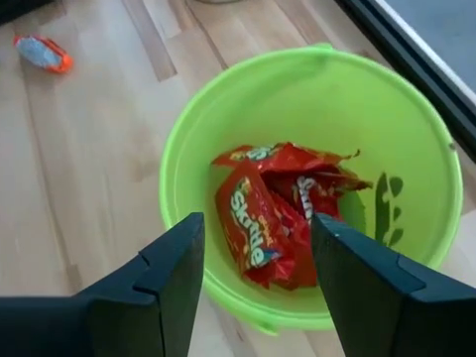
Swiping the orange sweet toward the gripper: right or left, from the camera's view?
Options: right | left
right

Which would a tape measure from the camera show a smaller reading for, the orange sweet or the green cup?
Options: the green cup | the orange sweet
the green cup

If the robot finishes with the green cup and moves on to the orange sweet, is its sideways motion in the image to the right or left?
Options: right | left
left

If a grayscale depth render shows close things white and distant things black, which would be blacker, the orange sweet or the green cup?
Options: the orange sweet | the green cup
the orange sweet

